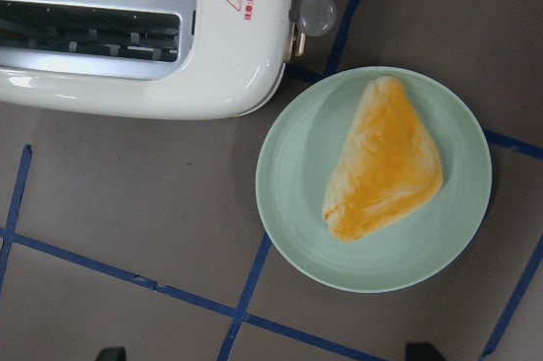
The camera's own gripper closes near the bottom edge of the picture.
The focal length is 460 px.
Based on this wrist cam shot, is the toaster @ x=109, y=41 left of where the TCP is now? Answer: Yes.
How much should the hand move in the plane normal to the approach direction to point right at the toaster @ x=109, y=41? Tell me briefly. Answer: The gripper should go 8.8 centimetres left and 13.9 centimetres up.
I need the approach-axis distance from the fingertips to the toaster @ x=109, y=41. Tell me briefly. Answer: The toaster @ x=109, y=41 is 14.1 centimetres ahead.
